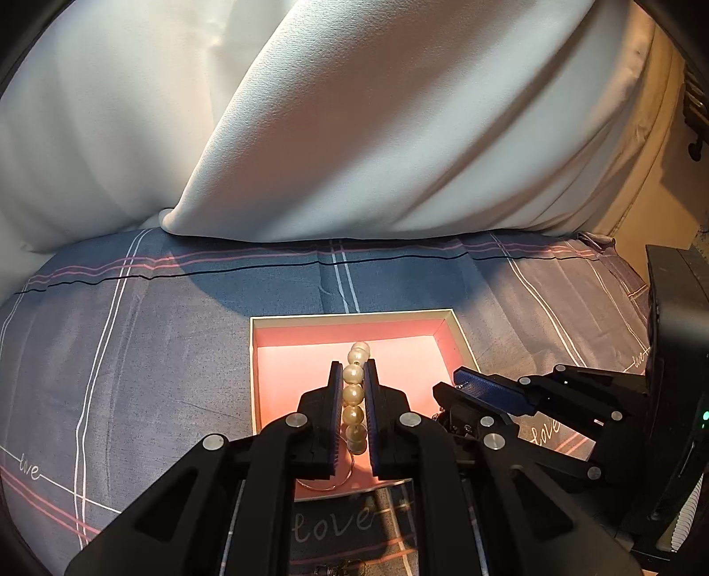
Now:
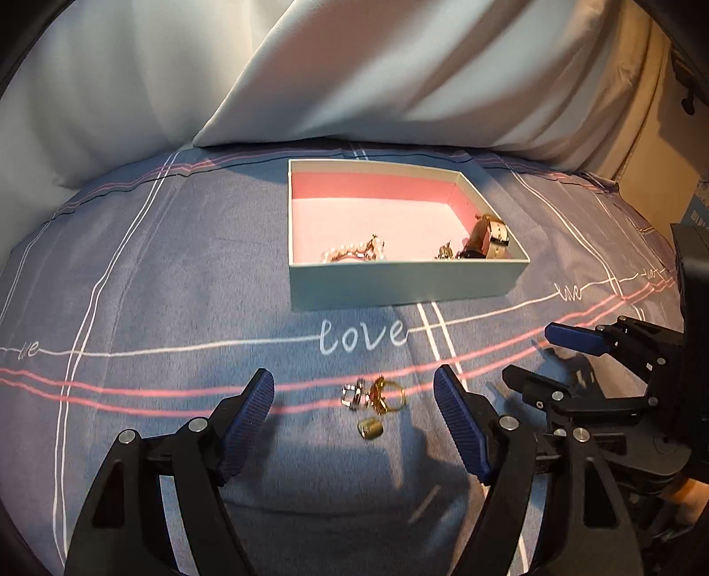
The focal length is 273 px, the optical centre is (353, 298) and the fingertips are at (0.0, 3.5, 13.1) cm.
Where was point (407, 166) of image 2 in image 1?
[389, 313]
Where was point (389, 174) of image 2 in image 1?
[368, 322]
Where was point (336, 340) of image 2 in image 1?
[308, 531]
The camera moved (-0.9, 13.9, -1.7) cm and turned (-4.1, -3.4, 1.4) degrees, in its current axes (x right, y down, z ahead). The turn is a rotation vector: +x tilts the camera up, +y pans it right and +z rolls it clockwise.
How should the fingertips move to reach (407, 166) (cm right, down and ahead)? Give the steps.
Same point in image 1: (389, 313)
Lens distortion: too large to triangulate
Depth by eye ≈ 26.7 cm
Right of the camera ≈ 5.8 cm
Down from the camera ≈ -14.3 cm
From the fingertips = (right, down, depth) - fingertips = (5.8, -14.3, 26.7) - (0.0, 3.5, 13.1) = (5.8, -17.8, 13.6) cm
Between the fingers? no
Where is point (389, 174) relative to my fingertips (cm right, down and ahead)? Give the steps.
Same point in image 1: (368, 322)
Lens distortion: too large to triangulate
Depth by eye ≈ 27.2 cm
Right of the camera ≈ 3.8 cm
Down from the camera ≈ -13.4 cm
From the fingertips = (right, down, depth) - fingertips = (3.8, -13.4, 27.2) - (0.0, 3.5, 13.1) = (3.8, -16.9, 14.1) cm
Between the fingers? no
